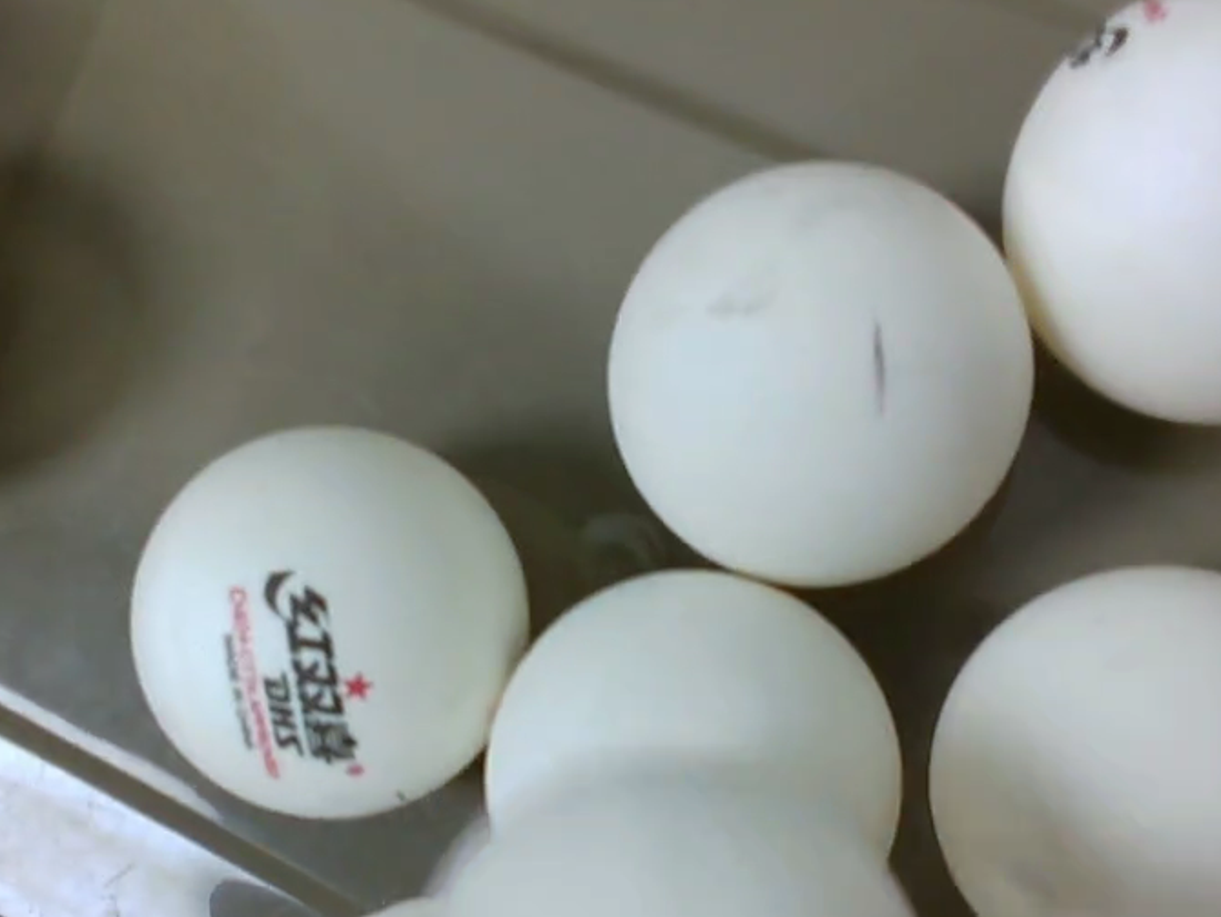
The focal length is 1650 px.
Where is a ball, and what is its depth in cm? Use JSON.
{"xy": [819, 378], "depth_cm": 13.4}
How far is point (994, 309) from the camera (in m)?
0.14
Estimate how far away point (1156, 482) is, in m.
0.17
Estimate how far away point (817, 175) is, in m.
0.14
